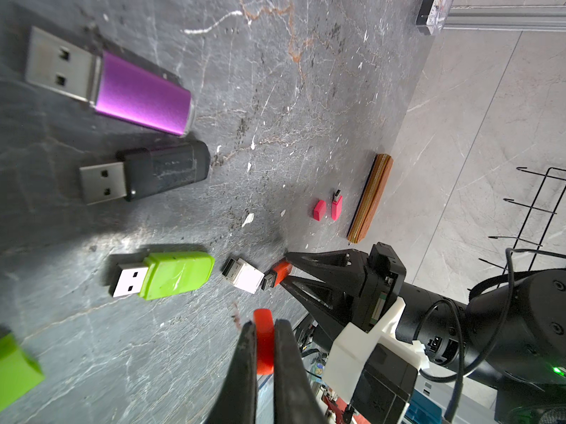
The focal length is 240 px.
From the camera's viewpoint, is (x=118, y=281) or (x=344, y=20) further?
(x=344, y=20)

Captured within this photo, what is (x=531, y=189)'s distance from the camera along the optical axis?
627mm

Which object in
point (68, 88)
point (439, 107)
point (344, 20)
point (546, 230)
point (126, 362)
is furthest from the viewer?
point (439, 107)

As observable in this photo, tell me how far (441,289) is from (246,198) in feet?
2.504

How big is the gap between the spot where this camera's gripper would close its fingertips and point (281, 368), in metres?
0.024

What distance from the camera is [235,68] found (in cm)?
10.9

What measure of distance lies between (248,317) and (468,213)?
0.708 metres

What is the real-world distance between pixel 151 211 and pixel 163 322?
0.066m

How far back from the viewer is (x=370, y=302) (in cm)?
21.4

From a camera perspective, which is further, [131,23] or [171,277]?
[171,277]

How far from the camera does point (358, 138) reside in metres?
0.342

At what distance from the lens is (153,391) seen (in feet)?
0.473

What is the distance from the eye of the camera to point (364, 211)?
530 millimetres

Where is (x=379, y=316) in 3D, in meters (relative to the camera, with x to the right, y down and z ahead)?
(0.082, 0.084, 0.215)

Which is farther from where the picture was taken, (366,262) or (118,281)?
(366,262)

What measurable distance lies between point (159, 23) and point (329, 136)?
7.61 inches

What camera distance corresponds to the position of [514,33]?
63.1 centimetres

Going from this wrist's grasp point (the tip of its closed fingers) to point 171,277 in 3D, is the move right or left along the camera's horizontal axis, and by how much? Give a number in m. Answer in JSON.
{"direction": "left", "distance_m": 0.046}

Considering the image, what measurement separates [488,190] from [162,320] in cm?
81.6

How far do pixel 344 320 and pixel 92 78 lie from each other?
0.770 feet

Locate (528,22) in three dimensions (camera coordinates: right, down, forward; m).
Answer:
(0.596, -0.433, 0.607)

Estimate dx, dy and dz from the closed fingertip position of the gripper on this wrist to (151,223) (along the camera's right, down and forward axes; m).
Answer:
(-0.051, -0.042, 0.004)

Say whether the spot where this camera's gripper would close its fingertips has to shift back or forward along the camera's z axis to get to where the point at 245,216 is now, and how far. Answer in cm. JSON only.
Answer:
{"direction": "forward", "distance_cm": 6.6}

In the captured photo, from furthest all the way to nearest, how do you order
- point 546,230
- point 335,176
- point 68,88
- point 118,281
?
point 546,230, point 335,176, point 118,281, point 68,88

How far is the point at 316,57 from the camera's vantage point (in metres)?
0.168

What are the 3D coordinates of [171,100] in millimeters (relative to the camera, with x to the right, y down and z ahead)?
(-39, -37, 80)

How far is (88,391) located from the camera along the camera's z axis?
0.103 metres
